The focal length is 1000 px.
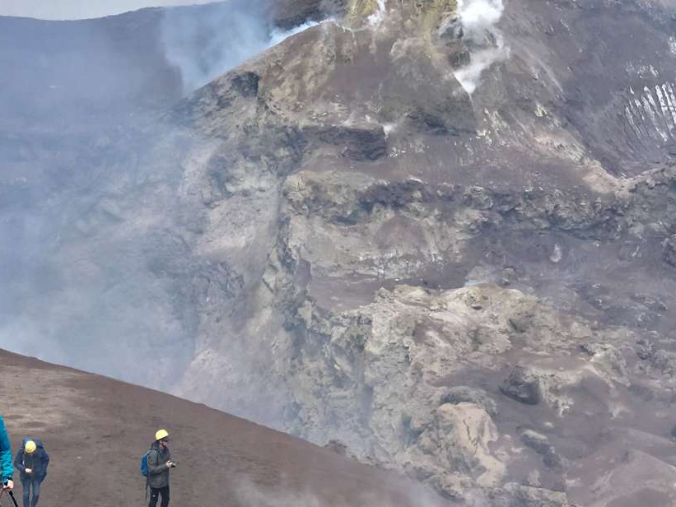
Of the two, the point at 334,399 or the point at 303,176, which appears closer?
the point at 334,399

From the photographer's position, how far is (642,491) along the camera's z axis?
98.4 feet

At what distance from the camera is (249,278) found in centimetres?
5171

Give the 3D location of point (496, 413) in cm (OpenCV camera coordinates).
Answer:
(556, 561, 3553)

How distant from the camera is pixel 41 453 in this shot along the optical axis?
47.2 feet

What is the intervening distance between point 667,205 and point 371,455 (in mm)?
22939

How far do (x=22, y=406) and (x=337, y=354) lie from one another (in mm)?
22056

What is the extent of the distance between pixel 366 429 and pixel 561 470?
26.8 feet

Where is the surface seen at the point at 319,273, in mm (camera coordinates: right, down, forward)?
(-872, 925, 46049)

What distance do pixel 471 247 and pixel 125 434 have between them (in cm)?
3166

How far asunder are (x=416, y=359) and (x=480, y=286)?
6574mm

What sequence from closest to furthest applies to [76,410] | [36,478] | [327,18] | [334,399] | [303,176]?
[36,478], [76,410], [334,399], [303,176], [327,18]

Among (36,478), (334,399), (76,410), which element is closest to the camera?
(36,478)

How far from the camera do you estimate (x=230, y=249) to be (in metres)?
54.5

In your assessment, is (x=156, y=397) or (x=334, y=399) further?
(x=334, y=399)

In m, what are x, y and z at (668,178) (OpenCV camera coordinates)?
(16.39, -3.75, 50.84)

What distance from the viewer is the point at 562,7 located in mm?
65538

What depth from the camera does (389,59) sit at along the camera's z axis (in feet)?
183

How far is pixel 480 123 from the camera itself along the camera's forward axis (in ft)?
177

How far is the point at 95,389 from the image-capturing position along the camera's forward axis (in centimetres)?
2266

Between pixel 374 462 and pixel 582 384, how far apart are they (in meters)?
10.8

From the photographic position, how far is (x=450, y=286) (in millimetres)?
46555

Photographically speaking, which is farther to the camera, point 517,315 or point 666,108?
point 666,108
